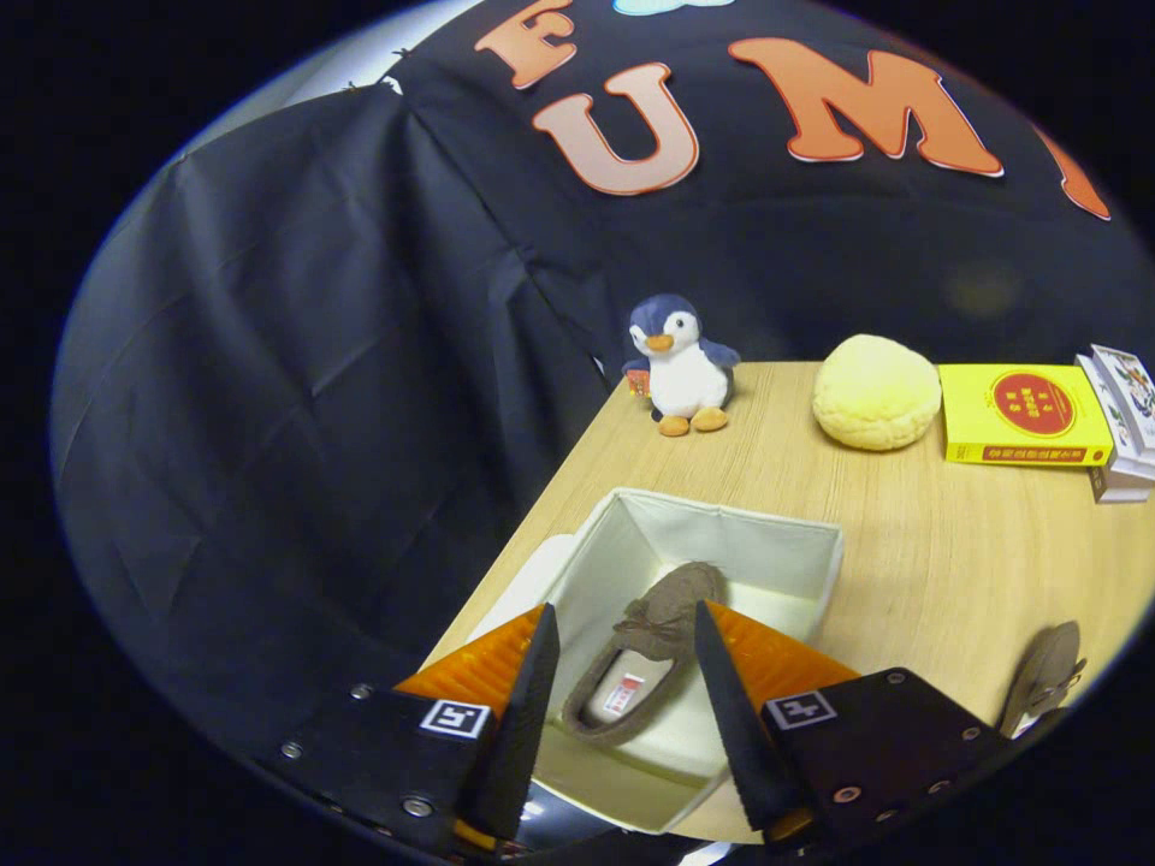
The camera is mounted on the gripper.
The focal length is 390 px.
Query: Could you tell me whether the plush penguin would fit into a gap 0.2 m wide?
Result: yes
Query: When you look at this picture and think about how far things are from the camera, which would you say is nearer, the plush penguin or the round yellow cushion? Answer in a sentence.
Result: The closer one is the round yellow cushion.
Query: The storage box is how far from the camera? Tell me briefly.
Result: Roughly 0.276 m.
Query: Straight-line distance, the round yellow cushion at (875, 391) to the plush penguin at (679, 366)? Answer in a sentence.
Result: The distance is about 0.264 m.
